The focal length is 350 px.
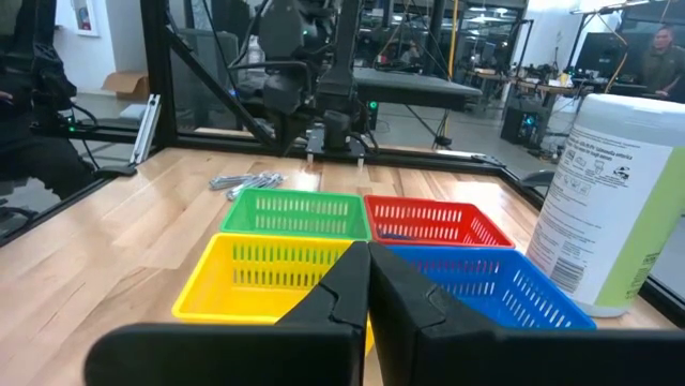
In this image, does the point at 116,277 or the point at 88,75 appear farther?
the point at 88,75

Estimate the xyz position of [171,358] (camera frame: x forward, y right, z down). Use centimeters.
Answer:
(3.4, -1.7, 1.6)

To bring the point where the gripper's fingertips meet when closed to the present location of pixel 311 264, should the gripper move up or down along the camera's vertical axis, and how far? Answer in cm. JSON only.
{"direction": "down", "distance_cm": 4.9}

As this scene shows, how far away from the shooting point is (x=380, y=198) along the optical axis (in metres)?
0.45

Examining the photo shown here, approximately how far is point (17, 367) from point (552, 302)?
417 millimetres

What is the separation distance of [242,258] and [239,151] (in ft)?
1.49

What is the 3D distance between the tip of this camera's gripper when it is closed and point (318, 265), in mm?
242

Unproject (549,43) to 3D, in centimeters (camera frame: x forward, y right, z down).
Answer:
(411.0, 251.3, -182.0)

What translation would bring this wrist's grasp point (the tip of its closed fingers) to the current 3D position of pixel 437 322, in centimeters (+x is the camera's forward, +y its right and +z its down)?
(-4.9, 0.6, 0.3)

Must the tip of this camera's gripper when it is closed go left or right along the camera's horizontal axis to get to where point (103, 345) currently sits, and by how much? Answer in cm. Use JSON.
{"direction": "left", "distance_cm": 3.4}

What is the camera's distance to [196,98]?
0.91 metres

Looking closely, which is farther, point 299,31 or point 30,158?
point 30,158

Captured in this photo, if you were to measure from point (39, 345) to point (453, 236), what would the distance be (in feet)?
1.44

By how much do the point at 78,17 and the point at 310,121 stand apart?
514.9 centimetres

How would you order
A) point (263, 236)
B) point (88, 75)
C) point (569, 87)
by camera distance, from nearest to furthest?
point (263, 236)
point (569, 87)
point (88, 75)

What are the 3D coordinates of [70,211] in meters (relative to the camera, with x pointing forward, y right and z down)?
(0.455, -0.357, 0.021)

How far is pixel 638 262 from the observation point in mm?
329

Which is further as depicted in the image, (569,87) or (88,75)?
(88,75)

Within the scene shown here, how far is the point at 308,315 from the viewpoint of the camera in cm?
6.1

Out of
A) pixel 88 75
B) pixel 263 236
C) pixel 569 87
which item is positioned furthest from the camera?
pixel 88 75

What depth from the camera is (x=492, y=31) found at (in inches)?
164.05

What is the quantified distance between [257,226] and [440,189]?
1.224 ft

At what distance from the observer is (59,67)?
2.306ft

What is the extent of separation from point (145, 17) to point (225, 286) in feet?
1.88

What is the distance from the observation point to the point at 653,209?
305mm

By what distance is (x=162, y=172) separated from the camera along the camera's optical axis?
0.61m

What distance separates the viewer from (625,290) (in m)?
0.34
